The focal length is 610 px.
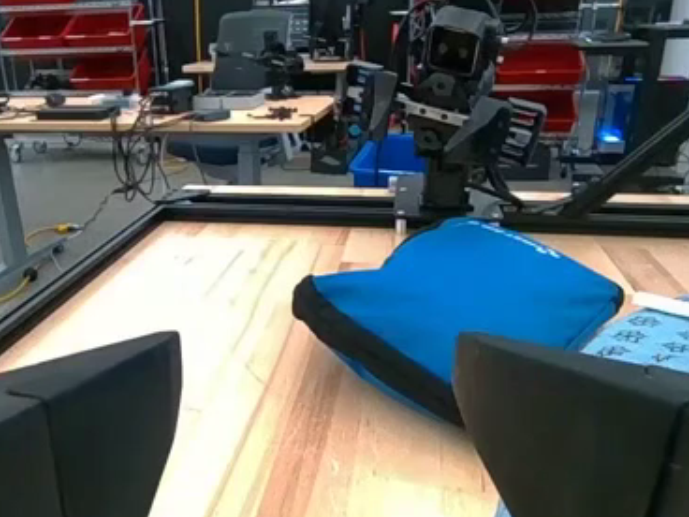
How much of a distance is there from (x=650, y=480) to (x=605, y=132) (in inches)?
166.78

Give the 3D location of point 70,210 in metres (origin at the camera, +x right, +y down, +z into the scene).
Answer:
(-1.612, -0.281, 3.388)

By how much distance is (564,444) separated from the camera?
7.7 centimetres

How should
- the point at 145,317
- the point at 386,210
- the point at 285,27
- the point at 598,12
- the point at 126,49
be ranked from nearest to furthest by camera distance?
1. the point at 145,317
2. the point at 386,210
3. the point at 285,27
4. the point at 598,12
5. the point at 126,49

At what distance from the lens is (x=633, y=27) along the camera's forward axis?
3700mm

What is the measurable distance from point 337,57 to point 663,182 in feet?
6.927

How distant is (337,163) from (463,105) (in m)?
1.602

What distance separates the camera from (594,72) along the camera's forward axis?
3.881 m

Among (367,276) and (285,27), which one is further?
(285,27)

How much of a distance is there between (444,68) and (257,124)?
4.663 ft

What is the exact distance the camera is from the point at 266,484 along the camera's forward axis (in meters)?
0.344

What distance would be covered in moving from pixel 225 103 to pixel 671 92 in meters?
2.822

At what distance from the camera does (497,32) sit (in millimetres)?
562

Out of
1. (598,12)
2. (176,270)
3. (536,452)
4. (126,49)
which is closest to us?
(536,452)

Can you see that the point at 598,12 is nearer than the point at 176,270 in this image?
No

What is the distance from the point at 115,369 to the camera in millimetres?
69

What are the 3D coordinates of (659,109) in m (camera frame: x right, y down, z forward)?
(1.838, -0.877, 3.798)

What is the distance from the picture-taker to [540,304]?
1.493ft

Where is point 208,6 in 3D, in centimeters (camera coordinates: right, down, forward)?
(-101.4, -187.6, 440.6)

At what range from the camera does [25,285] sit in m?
2.649

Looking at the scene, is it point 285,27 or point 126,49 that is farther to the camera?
point 126,49

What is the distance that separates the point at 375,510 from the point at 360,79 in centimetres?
38.7

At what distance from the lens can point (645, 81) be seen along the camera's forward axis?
374.3 centimetres
